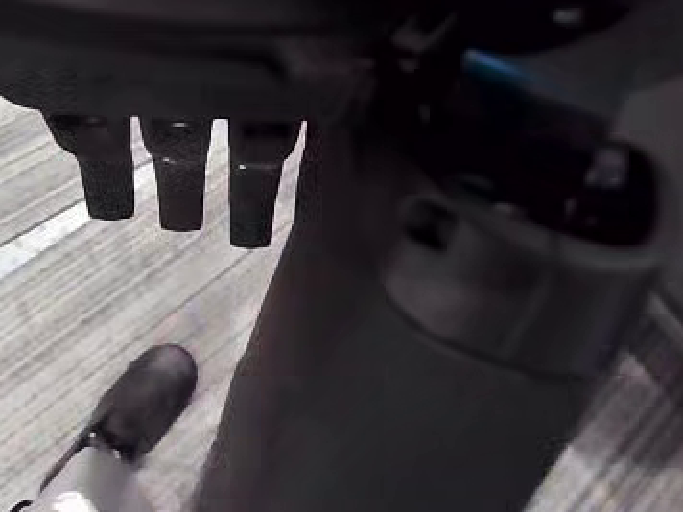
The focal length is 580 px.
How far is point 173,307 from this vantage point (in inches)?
23.89

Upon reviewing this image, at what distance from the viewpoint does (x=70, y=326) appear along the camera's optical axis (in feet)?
1.858

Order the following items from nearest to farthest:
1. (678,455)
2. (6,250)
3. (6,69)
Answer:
(6,69)
(6,250)
(678,455)

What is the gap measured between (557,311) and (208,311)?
22.64 inches

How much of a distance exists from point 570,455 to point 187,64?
771 millimetres

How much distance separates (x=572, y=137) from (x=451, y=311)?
25 millimetres

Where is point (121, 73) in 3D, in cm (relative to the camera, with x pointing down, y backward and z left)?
(-2.1, -6.3, 2.5)

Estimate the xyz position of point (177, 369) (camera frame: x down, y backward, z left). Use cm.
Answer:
(11.6, -57.2, 16.8)

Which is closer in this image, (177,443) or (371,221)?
(371,221)

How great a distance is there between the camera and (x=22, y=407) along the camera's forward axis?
0.535m

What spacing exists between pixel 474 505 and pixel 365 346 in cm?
3.4

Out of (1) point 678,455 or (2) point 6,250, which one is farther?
(1) point 678,455

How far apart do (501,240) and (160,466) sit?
22.89 inches

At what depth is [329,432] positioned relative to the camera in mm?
92

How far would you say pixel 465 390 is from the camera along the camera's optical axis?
81 mm

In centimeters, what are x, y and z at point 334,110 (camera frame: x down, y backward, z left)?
(-1.9, -7.5, 0.1)

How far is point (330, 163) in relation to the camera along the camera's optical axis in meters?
0.081

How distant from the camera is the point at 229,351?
2.027 ft

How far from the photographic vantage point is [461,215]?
68mm

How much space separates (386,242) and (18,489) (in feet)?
1.943

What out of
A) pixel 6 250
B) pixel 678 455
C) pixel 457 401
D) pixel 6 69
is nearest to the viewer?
pixel 6 69

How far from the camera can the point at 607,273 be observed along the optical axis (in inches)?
2.81

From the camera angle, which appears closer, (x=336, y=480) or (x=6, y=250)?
(x=336, y=480)
